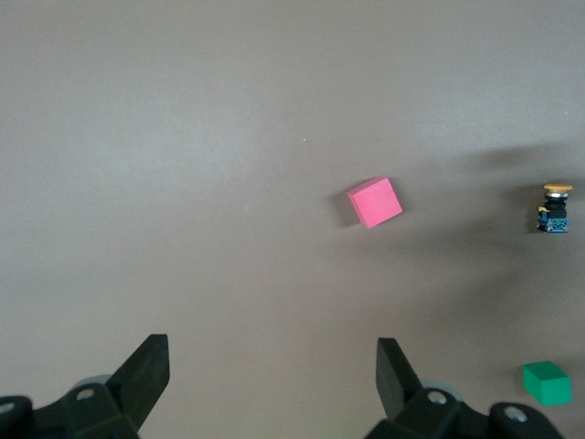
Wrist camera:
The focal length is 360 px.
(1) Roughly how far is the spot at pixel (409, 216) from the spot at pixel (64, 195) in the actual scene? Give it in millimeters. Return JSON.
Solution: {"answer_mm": 593}
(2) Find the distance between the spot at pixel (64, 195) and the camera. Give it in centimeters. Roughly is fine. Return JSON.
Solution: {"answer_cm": 60}
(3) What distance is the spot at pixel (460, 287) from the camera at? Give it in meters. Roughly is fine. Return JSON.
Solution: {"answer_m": 0.63}
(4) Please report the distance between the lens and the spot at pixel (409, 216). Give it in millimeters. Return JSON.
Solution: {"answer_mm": 606}
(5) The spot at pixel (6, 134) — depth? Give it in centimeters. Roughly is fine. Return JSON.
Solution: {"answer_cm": 59}
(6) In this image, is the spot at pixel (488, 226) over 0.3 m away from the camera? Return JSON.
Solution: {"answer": true}
